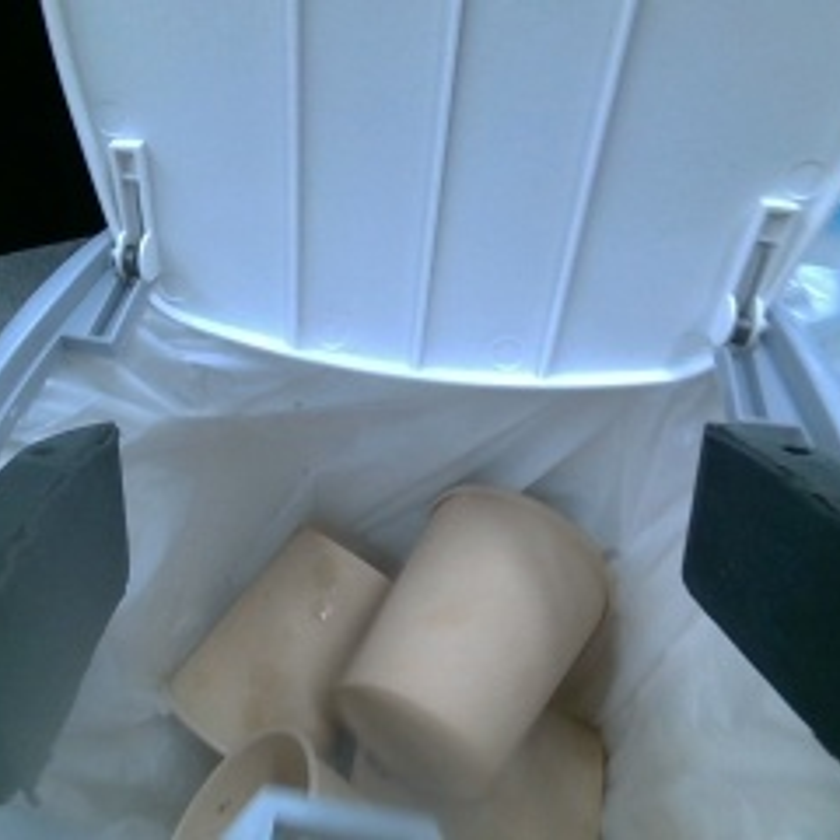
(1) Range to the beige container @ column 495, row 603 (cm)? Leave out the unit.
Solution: 23.8
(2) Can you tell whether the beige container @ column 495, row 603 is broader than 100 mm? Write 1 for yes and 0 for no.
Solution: 0
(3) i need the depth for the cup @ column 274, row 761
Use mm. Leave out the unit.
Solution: 229
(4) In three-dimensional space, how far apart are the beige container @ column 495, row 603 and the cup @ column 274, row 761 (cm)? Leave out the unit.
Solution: 8.2
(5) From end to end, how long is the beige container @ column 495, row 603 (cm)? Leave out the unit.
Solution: 9.8
